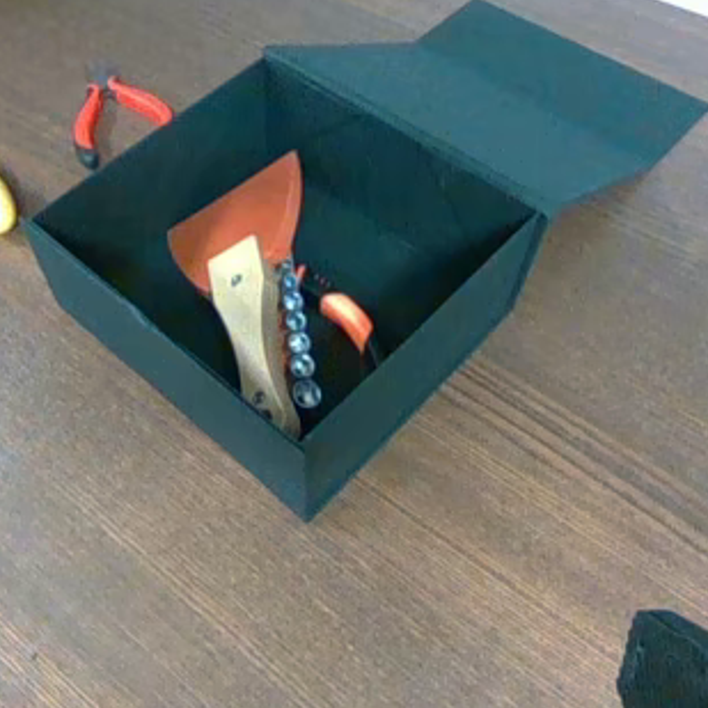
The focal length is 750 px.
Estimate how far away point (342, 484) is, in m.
0.381
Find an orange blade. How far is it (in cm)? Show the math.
Pixel: (255, 209)
Edges: (185, 272), (302, 195)
Size in the image = sqrt((302 - 185)**2 + (272 - 195)**2) = 140 px
True size ~ 8.3 cm
Distance from the camera = focal length * true size / size in the image = 750 * 8.3 / 140 = 44.5 cm
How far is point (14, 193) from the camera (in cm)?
50.9
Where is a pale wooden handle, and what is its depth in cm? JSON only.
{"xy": [246, 289], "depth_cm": 40.7}
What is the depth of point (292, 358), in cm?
39.4
